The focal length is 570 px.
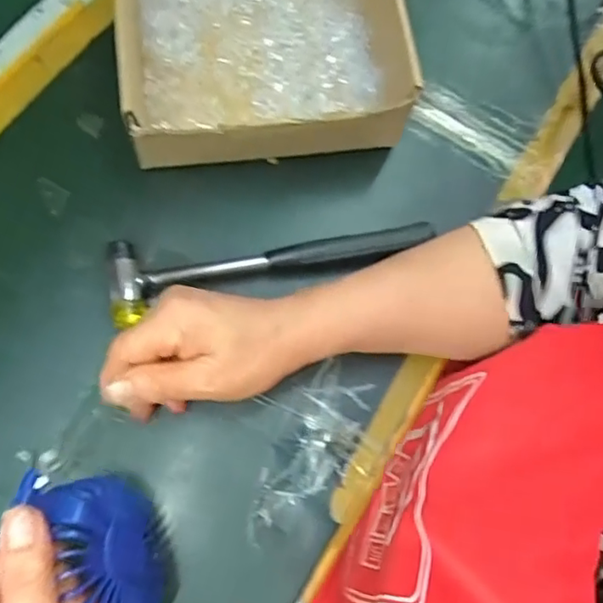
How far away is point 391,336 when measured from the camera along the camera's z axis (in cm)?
37.7

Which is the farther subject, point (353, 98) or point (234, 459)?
point (353, 98)

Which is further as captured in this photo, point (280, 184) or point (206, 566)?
point (280, 184)

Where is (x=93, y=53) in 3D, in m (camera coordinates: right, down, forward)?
(-0.168, -0.200, 0.443)

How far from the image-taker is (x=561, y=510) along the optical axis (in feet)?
0.802

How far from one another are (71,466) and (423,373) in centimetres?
24.4

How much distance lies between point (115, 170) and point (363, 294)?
0.696 ft

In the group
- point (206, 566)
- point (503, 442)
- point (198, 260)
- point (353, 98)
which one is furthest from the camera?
point (353, 98)

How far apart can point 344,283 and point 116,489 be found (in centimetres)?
18.4

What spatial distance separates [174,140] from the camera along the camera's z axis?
1.243 feet

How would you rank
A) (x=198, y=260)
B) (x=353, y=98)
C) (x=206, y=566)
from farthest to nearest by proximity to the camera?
(x=353, y=98) > (x=198, y=260) > (x=206, y=566)

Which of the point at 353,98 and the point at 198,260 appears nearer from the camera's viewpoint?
the point at 198,260

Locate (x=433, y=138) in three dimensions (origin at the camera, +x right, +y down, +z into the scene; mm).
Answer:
(104, -132, 470)

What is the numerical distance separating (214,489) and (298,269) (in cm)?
16.2

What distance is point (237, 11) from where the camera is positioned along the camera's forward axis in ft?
1.526

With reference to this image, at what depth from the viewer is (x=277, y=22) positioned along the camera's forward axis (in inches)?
18.40

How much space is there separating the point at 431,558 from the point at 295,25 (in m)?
0.402

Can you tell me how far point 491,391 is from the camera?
339 millimetres

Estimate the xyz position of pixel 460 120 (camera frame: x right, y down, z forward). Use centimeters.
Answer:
(12.8, -14.8, 47.8)

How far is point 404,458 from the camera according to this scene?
0.412m

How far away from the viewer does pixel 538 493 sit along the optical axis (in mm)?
261

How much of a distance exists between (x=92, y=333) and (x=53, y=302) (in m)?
0.036

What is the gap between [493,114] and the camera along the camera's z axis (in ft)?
1.593
